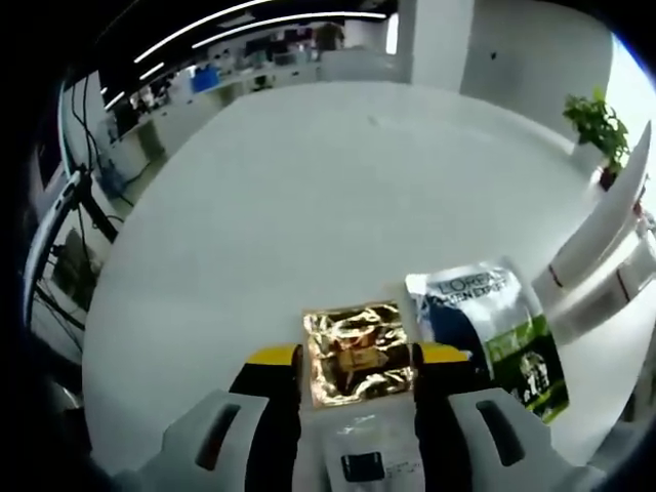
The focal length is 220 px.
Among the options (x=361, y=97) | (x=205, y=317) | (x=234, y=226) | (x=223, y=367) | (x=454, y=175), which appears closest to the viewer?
(x=223, y=367)

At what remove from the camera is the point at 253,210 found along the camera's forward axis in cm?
20.2

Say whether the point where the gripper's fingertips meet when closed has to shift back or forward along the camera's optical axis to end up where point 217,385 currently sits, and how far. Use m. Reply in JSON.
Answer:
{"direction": "back", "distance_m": 0.019}

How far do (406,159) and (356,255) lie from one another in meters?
0.170

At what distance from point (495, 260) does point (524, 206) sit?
0.438ft

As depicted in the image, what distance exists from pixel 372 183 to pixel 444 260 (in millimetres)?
113

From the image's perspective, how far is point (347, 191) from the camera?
8.56 inches

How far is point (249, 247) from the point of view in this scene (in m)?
0.174

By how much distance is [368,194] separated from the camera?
21.5 centimetres

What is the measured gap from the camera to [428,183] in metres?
0.229

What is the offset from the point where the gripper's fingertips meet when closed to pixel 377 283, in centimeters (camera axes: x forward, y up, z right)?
(3.0, 2.8, 2.3)

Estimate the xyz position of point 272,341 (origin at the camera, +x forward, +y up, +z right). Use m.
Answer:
(0.128, -0.059, -0.050)

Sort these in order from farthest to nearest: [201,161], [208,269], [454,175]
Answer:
[201,161]
[454,175]
[208,269]

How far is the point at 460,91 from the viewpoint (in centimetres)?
207.0

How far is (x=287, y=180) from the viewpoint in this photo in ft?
0.759

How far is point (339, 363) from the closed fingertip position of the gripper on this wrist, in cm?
1.8

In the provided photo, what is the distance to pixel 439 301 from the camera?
14.2 cm

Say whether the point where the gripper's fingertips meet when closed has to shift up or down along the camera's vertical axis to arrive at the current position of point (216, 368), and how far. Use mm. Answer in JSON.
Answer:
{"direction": "down", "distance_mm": 29}

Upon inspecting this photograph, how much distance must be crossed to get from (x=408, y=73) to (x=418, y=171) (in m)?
0.919

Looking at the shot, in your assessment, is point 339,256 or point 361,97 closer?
point 339,256

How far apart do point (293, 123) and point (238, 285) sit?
337mm

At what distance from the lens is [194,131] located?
1.588 meters

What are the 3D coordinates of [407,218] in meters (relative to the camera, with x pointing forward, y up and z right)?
(0.194, 0.031, 0.054)

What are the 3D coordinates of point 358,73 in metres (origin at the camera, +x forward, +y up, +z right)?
(0.761, 0.836, 0.043)

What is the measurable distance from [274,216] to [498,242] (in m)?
0.221

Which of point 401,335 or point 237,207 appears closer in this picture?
point 401,335

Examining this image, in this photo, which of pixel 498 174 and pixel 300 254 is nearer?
pixel 300 254
